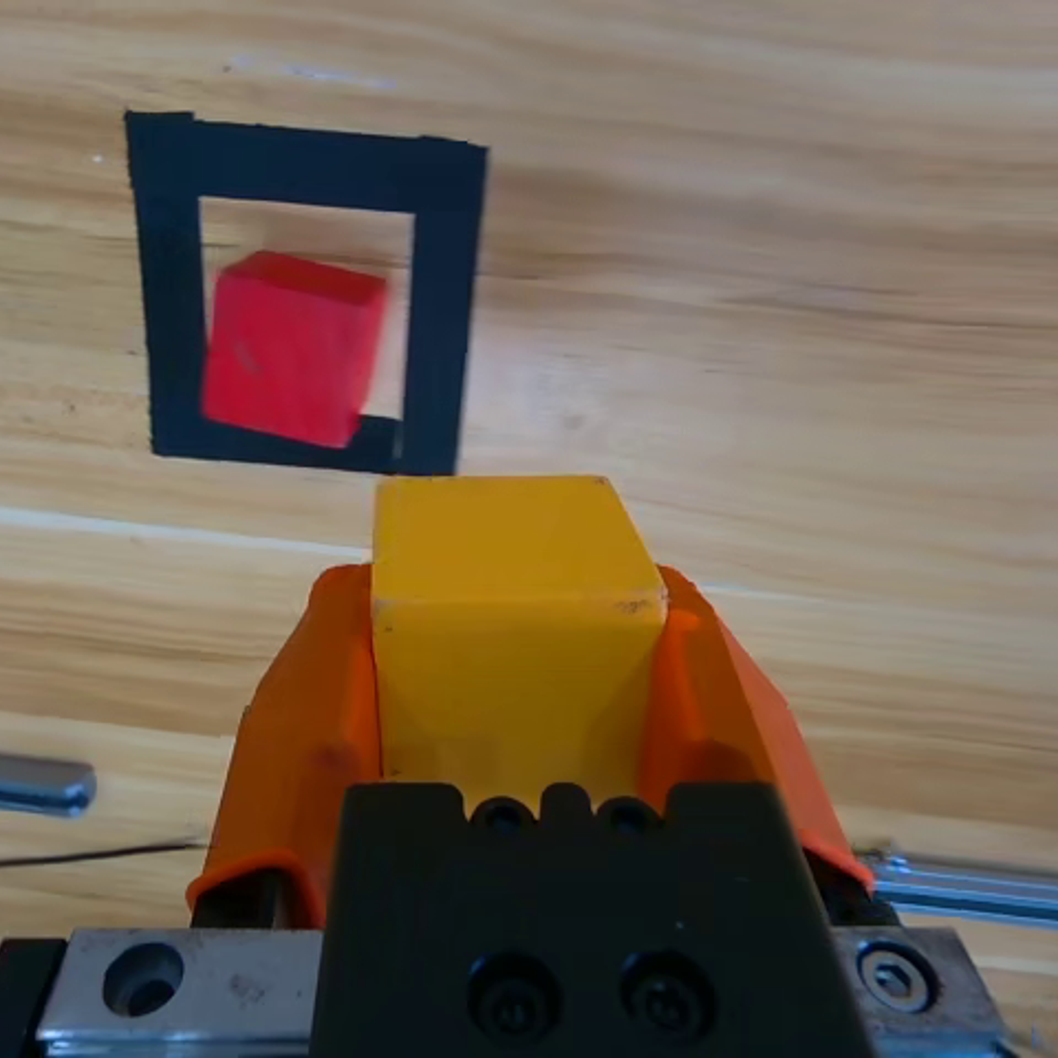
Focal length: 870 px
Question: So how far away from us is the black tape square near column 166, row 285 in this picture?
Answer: The z-distance from the camera to the black tape square near column 166, row 285 is 261 mm.

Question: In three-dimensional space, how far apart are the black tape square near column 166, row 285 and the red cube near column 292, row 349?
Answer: Measured in 3D, the distance from the black tape square near column 166, row 285 to the red cube near column 292, row 349 is 64 mm.

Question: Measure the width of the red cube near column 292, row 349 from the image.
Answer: A grasp on the red cube near column 292, row 349 requires a jaw opening of about 43 mm.

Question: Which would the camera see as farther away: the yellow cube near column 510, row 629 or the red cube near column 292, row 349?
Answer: Of the two, the yellow cube near column 510, row 629 and the red cube near column 292, row 349, the farther is the red cube.

